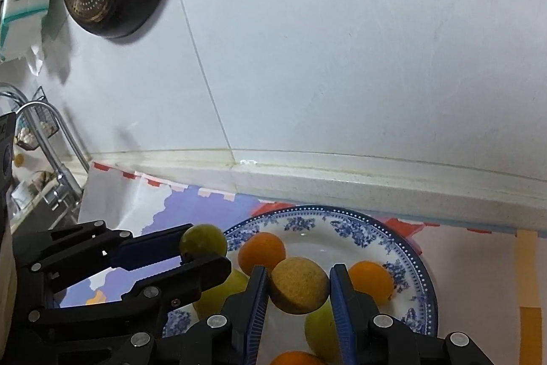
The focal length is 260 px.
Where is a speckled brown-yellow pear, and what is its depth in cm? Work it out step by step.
Position in the image: (298, 284)
Opposite edges: (299, 257), (299, 314)
Apparent size = 314 - 257 = 57 px
Real size ≈ 2.6 cm
Depth = focal length · real size / apparent size = 260 · 2.6 / 57 = 11.9 cm
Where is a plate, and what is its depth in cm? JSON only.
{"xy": [331, 236], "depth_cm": 23.4}
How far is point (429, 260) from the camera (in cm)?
19.4
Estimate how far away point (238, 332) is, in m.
0.074
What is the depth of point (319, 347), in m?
0.137
